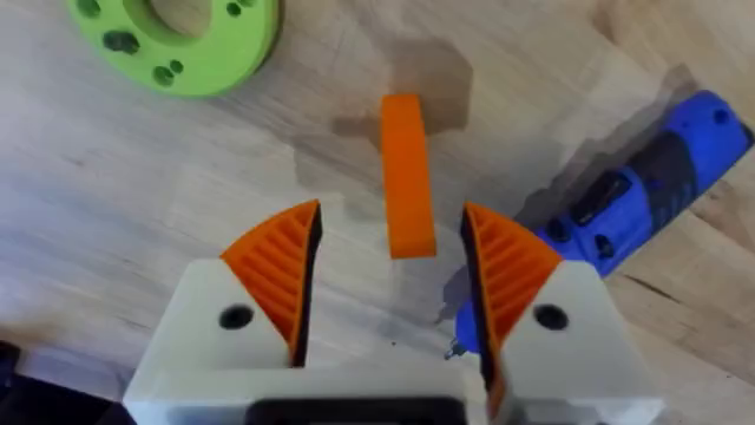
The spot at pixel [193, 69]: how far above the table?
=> 2.1 cm
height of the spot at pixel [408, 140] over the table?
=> 5.2 cm
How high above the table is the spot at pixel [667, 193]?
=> 3.9 cm
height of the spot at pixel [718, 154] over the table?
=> 3.8 cm
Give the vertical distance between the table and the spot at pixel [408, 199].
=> 7.9 cm
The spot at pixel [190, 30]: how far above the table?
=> 0.0 cm
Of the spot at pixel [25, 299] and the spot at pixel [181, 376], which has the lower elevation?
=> the spot at pixel [25, 299]
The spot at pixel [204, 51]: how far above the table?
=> 2.1 cm
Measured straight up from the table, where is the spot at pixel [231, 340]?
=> 17.4 cm
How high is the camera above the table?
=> 23.1 cm
